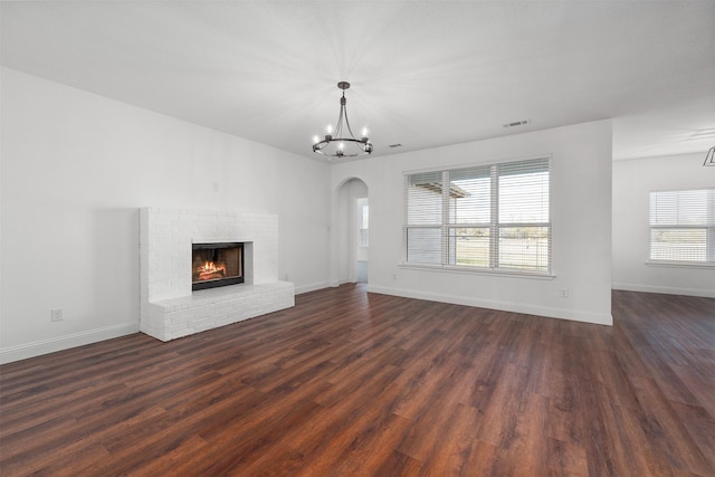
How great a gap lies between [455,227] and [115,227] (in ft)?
17.3

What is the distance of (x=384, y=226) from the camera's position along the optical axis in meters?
6.46

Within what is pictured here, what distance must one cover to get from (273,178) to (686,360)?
20.6 ft

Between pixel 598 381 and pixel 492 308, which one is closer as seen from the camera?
pixel 598 381

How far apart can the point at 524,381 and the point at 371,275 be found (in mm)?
4151

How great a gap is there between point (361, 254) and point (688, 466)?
28.0 feet

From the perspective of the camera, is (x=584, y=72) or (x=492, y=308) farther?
(x=492, y=308)

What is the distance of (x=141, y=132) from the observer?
4.04 m

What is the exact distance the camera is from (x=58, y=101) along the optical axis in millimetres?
3357

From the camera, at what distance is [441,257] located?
586cm

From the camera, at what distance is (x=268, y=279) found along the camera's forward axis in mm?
5441

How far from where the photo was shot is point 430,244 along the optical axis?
5992mm

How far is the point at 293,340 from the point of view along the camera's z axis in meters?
3.67

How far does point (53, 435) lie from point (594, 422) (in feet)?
12.0

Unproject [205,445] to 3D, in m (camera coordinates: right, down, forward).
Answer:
(-0.94, 1.28, 1.87)

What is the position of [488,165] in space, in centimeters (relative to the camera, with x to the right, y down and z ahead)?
(232, -129, 533)

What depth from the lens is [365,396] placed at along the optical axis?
2438mm

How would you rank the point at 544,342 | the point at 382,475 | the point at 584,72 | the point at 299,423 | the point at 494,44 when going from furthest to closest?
the point at 544,342 → the point at 584,72 → the point at 494,44 → the point at 299,423 → the point at 382,475

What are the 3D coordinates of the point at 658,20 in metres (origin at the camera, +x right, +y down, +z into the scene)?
(2.31, -1.67, 2.31)

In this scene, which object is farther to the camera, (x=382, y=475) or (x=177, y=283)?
(x=177, y=283)

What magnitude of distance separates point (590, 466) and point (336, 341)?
2.50m

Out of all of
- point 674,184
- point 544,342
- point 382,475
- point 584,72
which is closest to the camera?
point 382,475

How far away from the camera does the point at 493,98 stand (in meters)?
3.67
